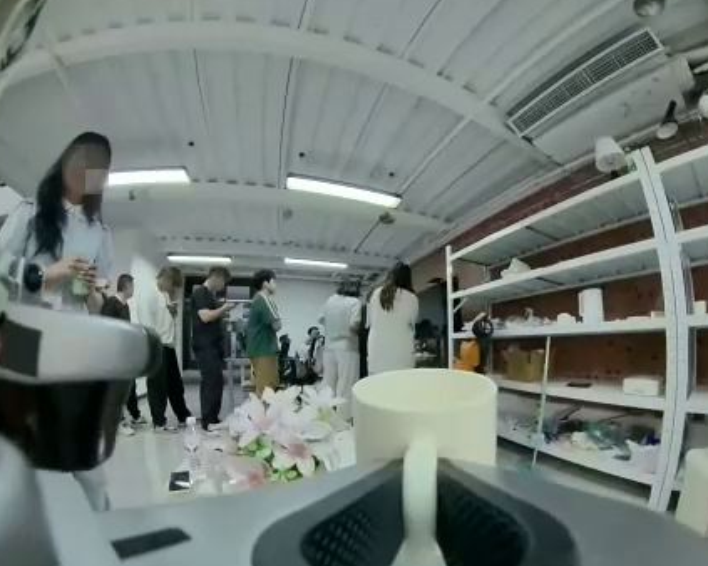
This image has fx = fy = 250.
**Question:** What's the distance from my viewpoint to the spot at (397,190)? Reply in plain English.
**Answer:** The spot at (397,190) sits 3.413 meters from the camera.

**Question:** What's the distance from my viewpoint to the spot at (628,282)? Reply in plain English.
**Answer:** The spot at (628,282) sits 1.259 meters from the camera.

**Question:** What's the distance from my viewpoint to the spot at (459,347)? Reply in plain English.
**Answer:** The spot at (459,347) sits 2.884 meters from the camera.

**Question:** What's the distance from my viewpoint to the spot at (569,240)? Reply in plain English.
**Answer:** The spot at (569,240) sits 1.841 meters from the camera.

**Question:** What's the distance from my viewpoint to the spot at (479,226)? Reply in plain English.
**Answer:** The spot at (479,226) sits 3.299 meters from the camera.

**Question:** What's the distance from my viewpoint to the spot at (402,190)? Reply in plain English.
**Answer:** The spot at (402,190) sits 3.121 meters from the camera.

